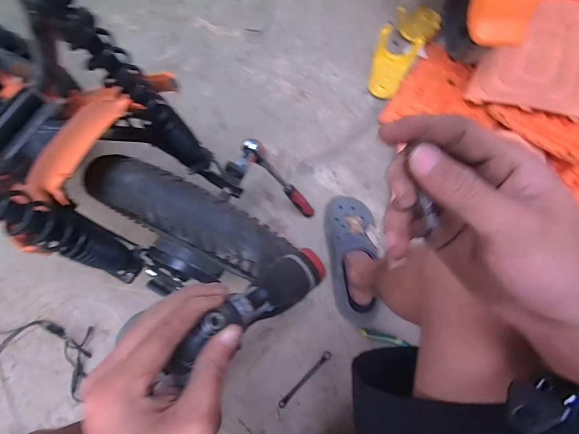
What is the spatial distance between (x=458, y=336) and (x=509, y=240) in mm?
163

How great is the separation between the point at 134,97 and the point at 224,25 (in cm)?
67.5

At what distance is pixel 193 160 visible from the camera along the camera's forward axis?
0.511 metres

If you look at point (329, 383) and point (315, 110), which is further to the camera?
point (315, 110)

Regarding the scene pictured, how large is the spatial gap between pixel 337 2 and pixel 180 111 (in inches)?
22.82

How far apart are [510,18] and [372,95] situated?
319mm

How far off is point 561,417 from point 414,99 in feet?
2.640

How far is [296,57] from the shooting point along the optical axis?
0.916 m

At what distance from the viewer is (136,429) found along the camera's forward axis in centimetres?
17.8

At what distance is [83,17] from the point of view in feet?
1.083

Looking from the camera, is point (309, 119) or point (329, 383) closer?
point (329, 383)

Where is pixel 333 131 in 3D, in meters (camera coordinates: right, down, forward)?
(0.111, -0.217, 0.840)

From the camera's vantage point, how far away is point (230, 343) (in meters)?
0.220

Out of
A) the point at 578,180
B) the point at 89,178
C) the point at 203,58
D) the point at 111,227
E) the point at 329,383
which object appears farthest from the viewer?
the point at 203,58

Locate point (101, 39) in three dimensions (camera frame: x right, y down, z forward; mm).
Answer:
(-199, -188, 351)

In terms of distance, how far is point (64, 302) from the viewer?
2.246ft

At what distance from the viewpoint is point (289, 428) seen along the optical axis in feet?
2.087

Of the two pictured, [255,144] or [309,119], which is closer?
[255,144]

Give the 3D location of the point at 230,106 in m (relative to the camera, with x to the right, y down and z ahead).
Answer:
(-0.152, -0.286, 0.860)

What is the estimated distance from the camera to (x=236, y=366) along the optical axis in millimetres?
657

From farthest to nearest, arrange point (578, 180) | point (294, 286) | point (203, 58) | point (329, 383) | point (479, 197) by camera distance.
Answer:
1. point (203, 58)
2. point (578, 180)
3. point (329, 383)
4. point (294, 286)
5. point (479, 197)

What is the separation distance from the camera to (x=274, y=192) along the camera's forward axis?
787 millimetres

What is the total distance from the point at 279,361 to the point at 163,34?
0.909 metres
